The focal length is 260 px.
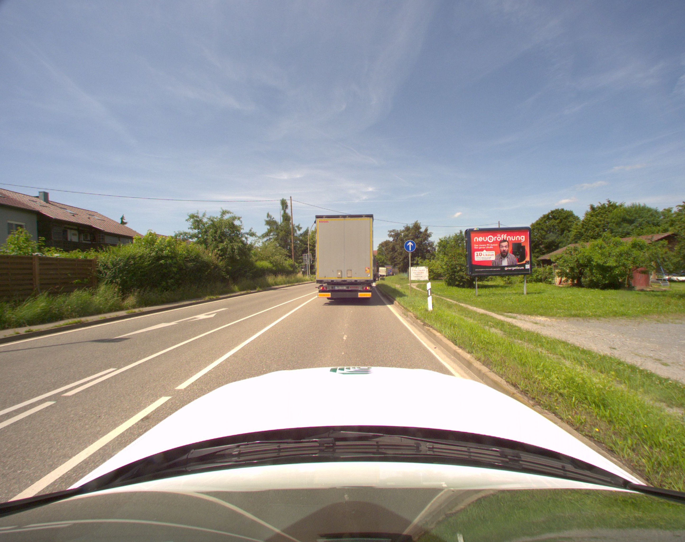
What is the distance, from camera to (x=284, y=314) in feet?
30.2

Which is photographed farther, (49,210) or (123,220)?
(123,220)

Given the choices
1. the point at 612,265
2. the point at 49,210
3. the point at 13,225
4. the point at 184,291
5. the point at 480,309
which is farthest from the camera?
the point at 49,210

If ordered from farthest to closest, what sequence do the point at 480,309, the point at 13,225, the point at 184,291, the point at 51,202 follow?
the point at 51,202 → the point at 13,225 → the point at 184,291 → the point at 480,309

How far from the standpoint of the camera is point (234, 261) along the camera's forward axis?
20.7 m

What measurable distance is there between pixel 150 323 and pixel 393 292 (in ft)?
38.0

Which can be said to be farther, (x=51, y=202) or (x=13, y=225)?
(x=51, y=202)

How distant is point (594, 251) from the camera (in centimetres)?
1768

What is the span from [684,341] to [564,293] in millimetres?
9660

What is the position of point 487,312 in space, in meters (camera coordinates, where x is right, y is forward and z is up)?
(5.95, 10.86, -1.81)

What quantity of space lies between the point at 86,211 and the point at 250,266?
92.3 ft

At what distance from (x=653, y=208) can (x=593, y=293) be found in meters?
38.9

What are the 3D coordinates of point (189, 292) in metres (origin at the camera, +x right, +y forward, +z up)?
(-8.66, 14.03, -1.24)

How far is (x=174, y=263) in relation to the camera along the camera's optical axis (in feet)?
42.9

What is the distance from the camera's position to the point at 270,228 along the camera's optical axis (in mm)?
43109

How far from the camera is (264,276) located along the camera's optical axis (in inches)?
977

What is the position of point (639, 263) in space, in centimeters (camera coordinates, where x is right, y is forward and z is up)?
(1755, 1538, 33)

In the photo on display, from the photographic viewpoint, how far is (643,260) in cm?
1323

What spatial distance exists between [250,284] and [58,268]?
40.3 ft

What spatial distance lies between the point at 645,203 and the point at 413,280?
120 ft

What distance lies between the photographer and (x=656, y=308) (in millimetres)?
10333

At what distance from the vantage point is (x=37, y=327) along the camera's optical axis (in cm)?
679

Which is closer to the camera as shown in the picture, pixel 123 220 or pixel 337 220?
pixel 337 220
